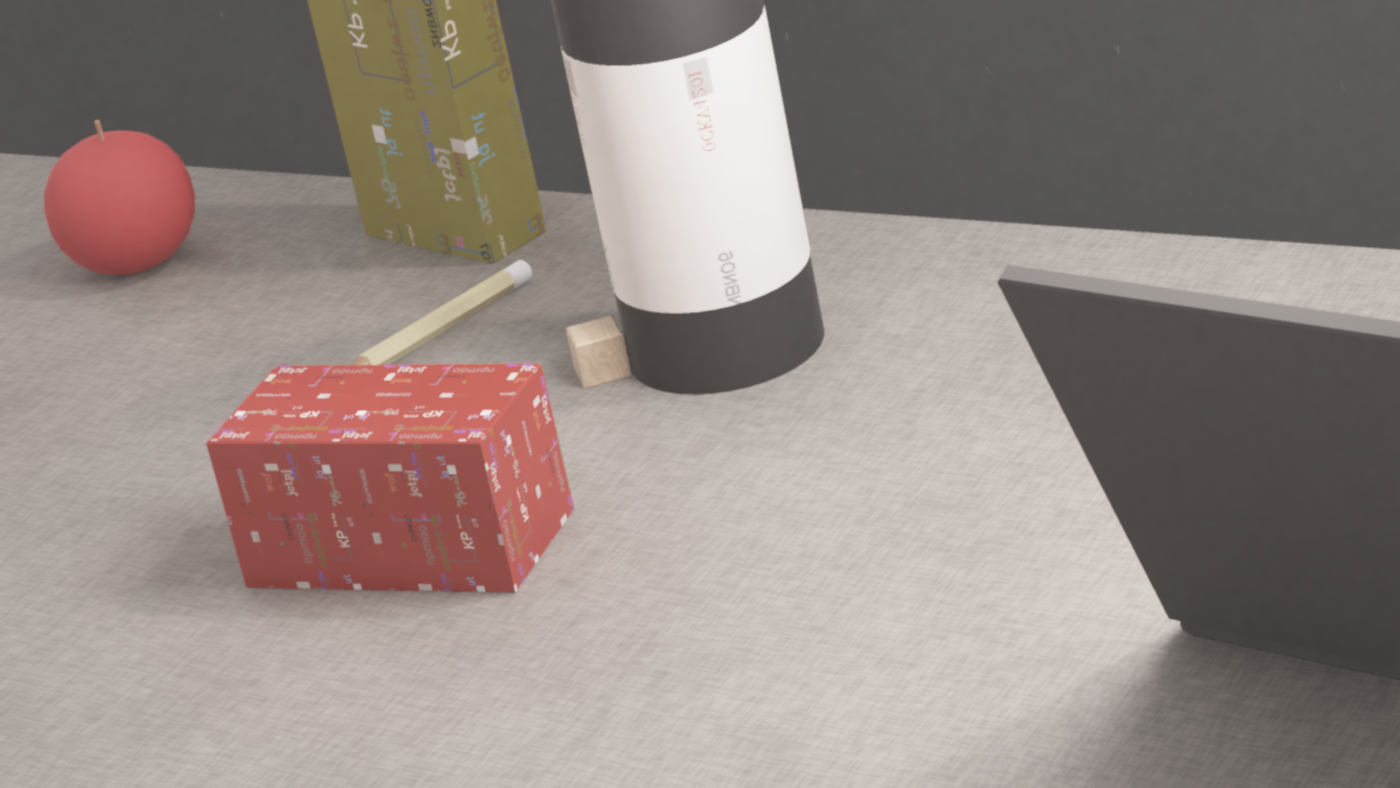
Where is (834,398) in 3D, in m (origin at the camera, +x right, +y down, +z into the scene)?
(0.057, 0.002, 1.493)

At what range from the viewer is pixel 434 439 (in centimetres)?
137.1

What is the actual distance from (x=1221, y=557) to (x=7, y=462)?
61.9cm

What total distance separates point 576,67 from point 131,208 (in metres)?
0.338

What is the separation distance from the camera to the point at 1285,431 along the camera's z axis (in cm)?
113.3

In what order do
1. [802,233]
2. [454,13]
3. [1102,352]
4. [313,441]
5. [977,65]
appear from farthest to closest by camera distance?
[977,65] → [454,13] → [802,233] → [313,441] → [1102,352]

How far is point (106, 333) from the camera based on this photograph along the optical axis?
5.570 feet

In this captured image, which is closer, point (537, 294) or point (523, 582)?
point (523, 582)

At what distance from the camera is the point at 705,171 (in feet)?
4.830

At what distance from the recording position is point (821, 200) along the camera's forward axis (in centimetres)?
191.7

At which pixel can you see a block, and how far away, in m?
(598, 351), 1.540 m

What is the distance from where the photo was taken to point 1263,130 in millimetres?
1754

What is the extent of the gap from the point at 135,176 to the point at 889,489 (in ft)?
1.609

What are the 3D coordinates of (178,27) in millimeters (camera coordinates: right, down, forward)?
(-313, -220, 2103)

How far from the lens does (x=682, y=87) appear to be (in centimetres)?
145.5

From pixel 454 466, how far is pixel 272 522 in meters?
0.092

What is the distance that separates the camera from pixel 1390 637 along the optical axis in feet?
3.941

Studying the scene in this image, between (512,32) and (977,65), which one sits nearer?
(977,65)
